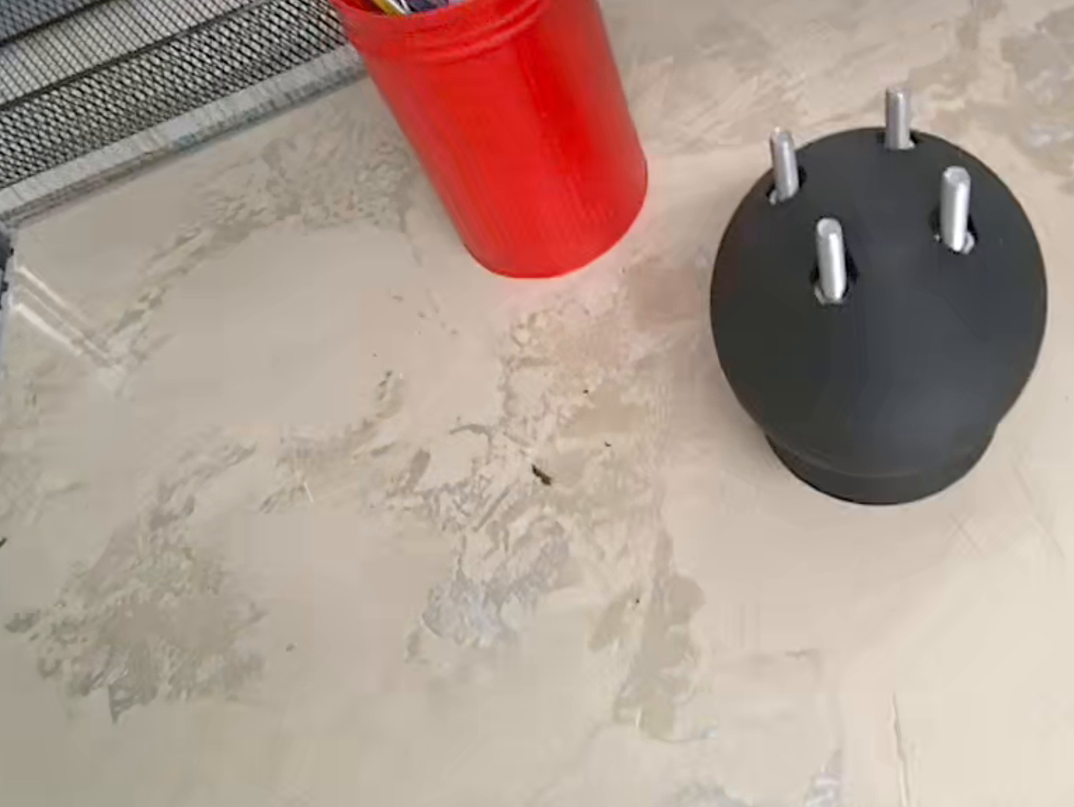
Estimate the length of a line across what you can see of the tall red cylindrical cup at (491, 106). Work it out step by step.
True size ~ 9.7 cm
Opposite edges: (402, 131), (617, 71)
Size in the image = sqrt((617 - 402)**2 + (131 - 71)**2) = 223 px
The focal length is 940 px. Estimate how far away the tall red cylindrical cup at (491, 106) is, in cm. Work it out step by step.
Depth = focal length * true size / size in the image = 940 * 9.7 / 223 = 40.9 cm
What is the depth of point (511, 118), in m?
0.395
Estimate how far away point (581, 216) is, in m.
0.446
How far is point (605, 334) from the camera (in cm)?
44.3
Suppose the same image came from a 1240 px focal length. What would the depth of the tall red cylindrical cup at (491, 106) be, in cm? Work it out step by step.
Depth = focal length * true size / size in the image = 1240 * 9.7 / 223 = 53.9 cm
